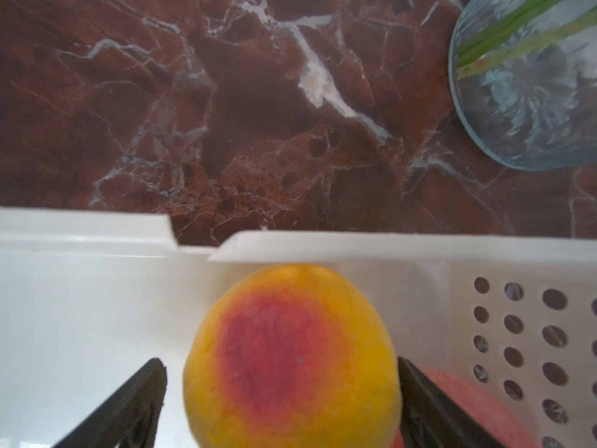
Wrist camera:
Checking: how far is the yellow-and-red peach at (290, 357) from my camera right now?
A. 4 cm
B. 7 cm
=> B
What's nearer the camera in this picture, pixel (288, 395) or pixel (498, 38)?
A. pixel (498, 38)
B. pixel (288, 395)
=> B
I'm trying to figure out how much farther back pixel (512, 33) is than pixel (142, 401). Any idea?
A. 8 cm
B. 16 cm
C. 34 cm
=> A
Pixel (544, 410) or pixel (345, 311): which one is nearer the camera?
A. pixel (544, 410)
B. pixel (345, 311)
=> B
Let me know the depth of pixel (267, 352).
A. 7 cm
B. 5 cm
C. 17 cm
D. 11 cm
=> A
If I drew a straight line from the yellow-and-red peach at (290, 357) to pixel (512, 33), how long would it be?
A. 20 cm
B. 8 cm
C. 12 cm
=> A
